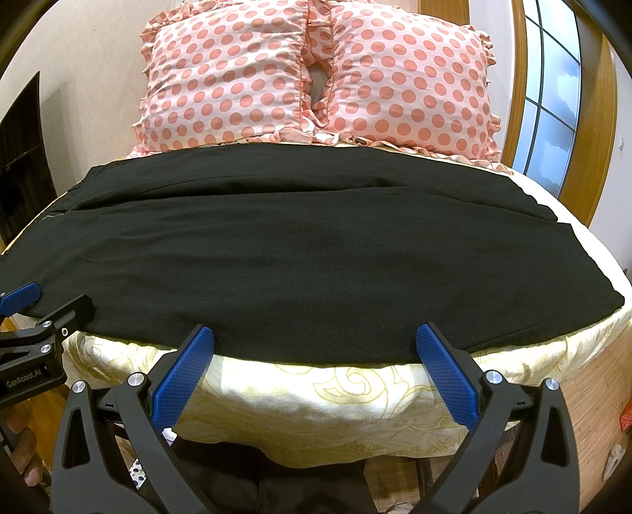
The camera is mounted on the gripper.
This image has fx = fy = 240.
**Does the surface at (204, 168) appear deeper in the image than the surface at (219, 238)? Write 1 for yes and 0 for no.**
1

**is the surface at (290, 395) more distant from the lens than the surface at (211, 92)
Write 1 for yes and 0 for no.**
0

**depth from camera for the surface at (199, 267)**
~5.8 inches

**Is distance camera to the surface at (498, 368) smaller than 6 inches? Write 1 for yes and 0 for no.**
1

